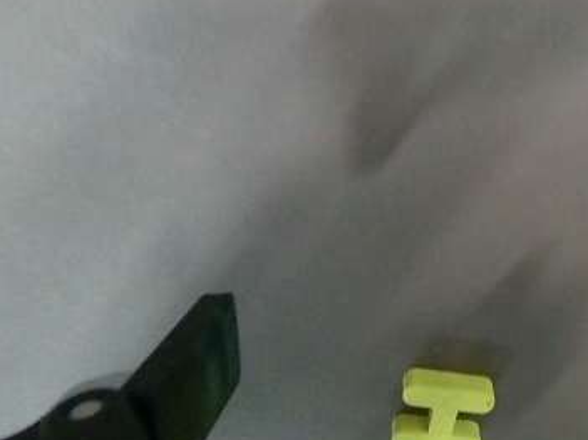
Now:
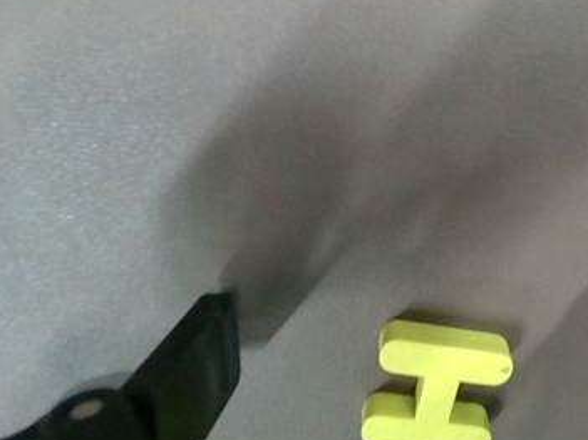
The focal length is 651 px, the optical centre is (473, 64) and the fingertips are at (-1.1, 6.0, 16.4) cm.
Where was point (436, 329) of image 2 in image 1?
[442, 375]
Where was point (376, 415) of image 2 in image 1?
[401, 431]
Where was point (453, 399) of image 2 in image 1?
[454, 420]
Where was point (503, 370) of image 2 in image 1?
[488, 404]
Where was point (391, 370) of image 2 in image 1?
[410, 404]
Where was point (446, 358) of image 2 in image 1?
[449, 396]
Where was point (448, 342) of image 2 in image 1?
[451, 385]
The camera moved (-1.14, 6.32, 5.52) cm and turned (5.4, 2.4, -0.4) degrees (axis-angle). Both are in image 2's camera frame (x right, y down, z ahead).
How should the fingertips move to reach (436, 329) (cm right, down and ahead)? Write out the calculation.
Match in image 1: (442, 375)
Lens distortion: small
Corrected for the turn = (442, 375) rotated by (-5.4, -2.4, 0.4) degrees = (410, 455)
Parallax in y = 455 - 329 = 126 px
Pixels from centre = 455 - 64 = 391 px
Depth = (focal length * move down - pixels from centre * move ahead) / parallax = (651 * 6.32 - 391 * 5.52) / 126 = (4114.32 - 2158.32) / 126 = 1956 / 126 = 15.5 cm
Right of the camera = (x - centre x) * depth / focal length = (436 - 473) * 15.5 / 651 = -0.9 cm
Down from the camera = (y - centre y) * depth / focal length = (329 - 64) * 15.5 / 651 = 6.3 cm
From the fingertips = (right, down, depth) - fingertips = (-0.9, 6.3, 15.5) - (-1.1, 6.0, 16.4) = (0.2, 0.3, -0.9) cm
Would closing now pinch that exact spot? yes
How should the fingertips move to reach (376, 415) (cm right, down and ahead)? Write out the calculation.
Match in image 1: (401, 431)
Lens distortion: small
Corrected for the turn = (401, 431) rotated by (-5.4, -2.4, 0.4) degrees = (365, 519)
Parallax in y = 519 - 415 = 104 px
Pixels from centre = 519 - 64 = 455 px
Depth = (focal length * move down - pixels from centre * move ahead) / parallax = (651 * 6.32 - 455 * 5.52) / 104 = (4114.32 - 2511.6) / 104 = 1602.72 / 104 = 15.4 cm
Right of the camera = (x - centre x) * depth / focal length = (376 - 473) * 15.4 / 651 = -2.3 cm
Down from the camera = (y - centre y) * depth / focal length = (415 - 64) * 15.4 / 651 = 8.3 cm
From the fingertips = (right, down, depth) - fingertips = (-2.3, 8.3, 15.4) - (-1.1, 6.0, 16.4) = (-1.2, 2.3, -1.0) cm
Would closing now pinch that exact spot? no
